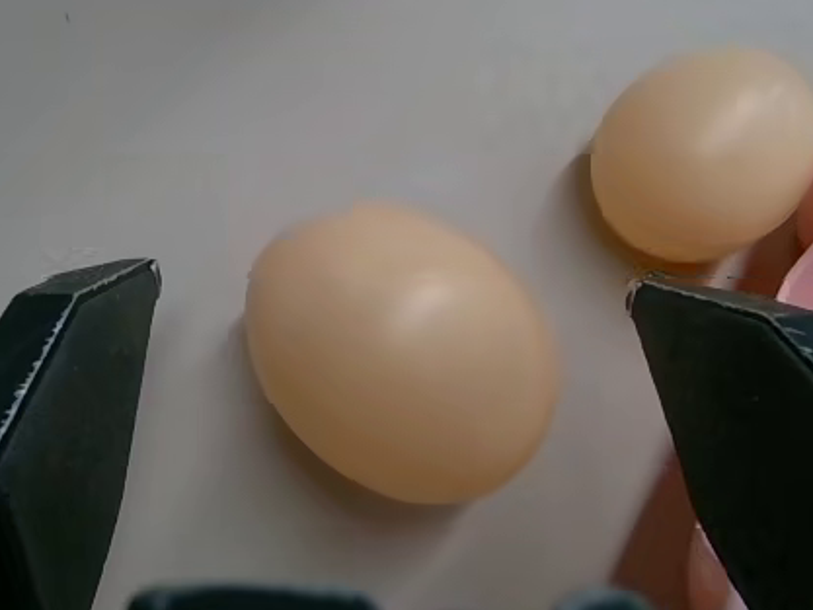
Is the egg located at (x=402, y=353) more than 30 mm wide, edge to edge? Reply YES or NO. YES
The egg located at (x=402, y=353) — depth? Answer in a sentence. The depth of the egg located at (x=402, y=353) is 100 mm.
